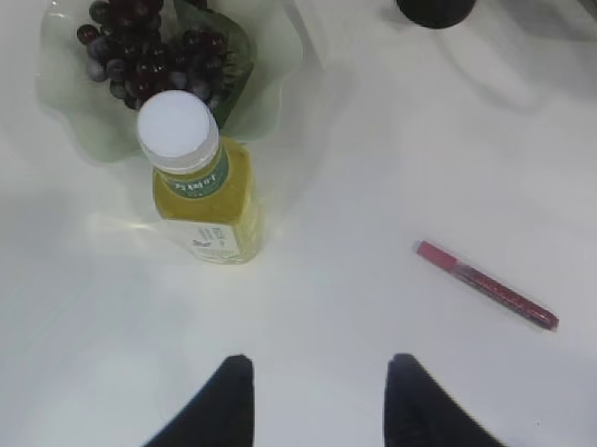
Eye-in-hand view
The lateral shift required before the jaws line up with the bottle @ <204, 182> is 7 centimetres left.
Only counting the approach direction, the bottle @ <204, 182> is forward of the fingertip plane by 21 centimetres.
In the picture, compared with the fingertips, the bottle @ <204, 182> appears higher.
